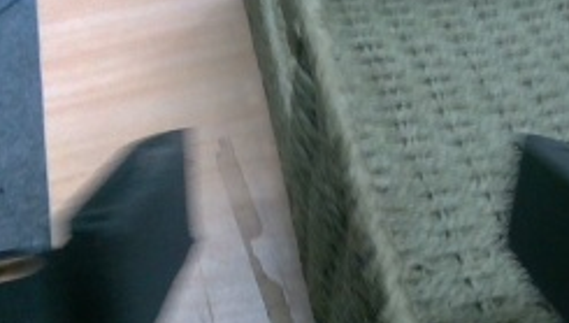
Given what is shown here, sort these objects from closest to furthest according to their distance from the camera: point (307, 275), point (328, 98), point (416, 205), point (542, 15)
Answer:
point (328, 98)
point (307, 275)
point (416, 205)
point (542, 15)

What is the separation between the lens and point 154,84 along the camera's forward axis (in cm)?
26.0

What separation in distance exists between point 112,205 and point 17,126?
101.7 cm

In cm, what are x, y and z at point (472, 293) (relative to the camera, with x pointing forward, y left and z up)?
(19.6, -7.4, -5.2)

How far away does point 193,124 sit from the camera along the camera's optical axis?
0.246 meters

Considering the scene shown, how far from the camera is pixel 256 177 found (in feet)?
0.750

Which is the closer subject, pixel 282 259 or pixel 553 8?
pixel 282 259

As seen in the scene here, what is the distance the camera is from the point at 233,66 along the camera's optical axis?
10.59 inches

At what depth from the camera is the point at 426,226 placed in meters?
0.213

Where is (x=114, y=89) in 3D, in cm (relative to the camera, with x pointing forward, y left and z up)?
(25.8, 8.6, 3.7)

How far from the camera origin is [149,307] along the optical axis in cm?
7.6

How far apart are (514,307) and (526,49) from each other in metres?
0.149

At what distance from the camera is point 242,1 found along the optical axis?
0.300 meters

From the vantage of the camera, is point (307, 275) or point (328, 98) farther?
point (307, 275)

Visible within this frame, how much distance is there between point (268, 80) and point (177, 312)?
10.8 centimetres

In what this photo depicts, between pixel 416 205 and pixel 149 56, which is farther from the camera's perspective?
pixel 149 56

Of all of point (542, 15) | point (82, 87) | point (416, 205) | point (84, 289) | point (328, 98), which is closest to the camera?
point (84, 289)

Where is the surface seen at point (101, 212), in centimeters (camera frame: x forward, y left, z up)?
(6.9, 2.5, -0.7)

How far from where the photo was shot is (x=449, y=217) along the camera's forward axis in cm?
21.6

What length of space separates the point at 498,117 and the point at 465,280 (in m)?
0.091

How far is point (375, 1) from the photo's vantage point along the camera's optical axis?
297 mm

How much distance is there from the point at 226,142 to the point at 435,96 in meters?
0.109
